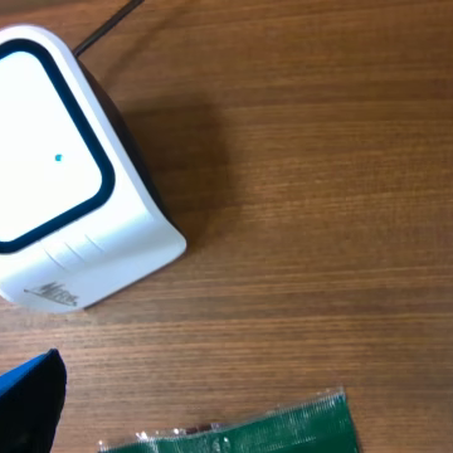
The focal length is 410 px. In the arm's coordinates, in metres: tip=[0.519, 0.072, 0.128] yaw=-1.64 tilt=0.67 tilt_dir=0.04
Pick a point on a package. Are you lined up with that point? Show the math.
Package: pixel (308, 427)
Going straight down, the gripper lands at: (283, 345)
Offset right in the picture ≈ 0.013 m
Offset up in the picture ≈ -0.042 m
Picture right, in the arm's axes = (cos(yaw), sin(yaw)) = (cos(-1.64), sin(-1.64)) = (-0.069, -0.998)
Picture up, in the arm's axes = (-sin(yaw), cos(yaw)) = (0.998, -0.069)
Move = offset right * picture right + offset up * picture up = 0.013 * (-0.069, -0.998) + (-0.042) * (0.998, -0.069) = (-0.043, -0.010) m
New position = tip + move = (0.519, 0.072) + (-0.043, -0.010) = (0.476, 0.062) m
Length of the move = sqrt((-0.043)^2 + (-0.010)^2) = 0.044 m
Lined up (within 0.02 m)? 0.044 >= 0.02, so no
